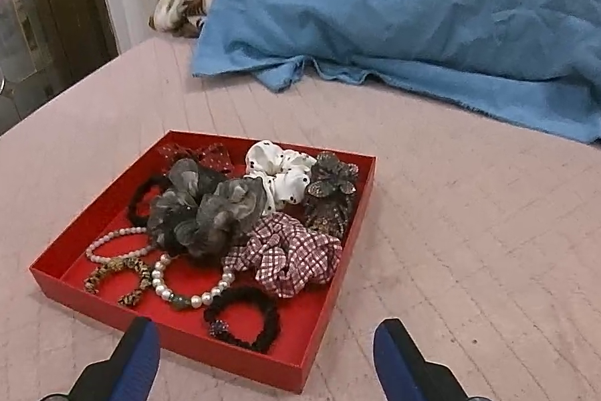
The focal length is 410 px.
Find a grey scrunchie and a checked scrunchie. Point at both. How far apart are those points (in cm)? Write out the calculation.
Grey scrunchie: at (203, 207), depth ~ 29.8 cm
Checked scrunchie: at (290, 257), depth ~ 28.6 cm
Difference in the image plane ~ 7.2 cm
Depth difference = 29.8 - 28.6 = 1.2 cm
Total distance = sqrt(difference in the image plane**2 + depth difference**2) = sqrt(7.2**2 + 1.2**2) = 7.3 cm
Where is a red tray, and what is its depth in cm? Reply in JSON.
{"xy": [81, 239], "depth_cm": 35.3}
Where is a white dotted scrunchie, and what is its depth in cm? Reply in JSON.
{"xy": [281, 173], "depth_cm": 36.5}
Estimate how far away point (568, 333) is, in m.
0.242
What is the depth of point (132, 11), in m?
1.201
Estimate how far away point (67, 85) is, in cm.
110.3
